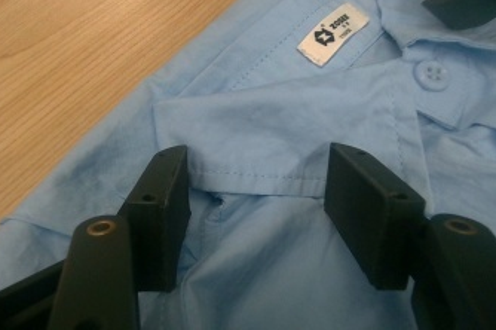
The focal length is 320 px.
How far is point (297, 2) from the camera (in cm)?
12.6
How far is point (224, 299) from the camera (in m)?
0.084
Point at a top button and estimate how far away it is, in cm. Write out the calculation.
Position in the image: (431, 72)
Edges: (415, 75), (447, 75)
Apparent span = 447 - 415 = 32 px
Physical span ~ 1.1 cm
Depth = focal length * physical span / apparent span = 320 * 1.1 / 32 = 11.0 cm
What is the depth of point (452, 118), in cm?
10.3
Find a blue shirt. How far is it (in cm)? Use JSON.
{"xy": [241, 101], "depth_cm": 10.1}
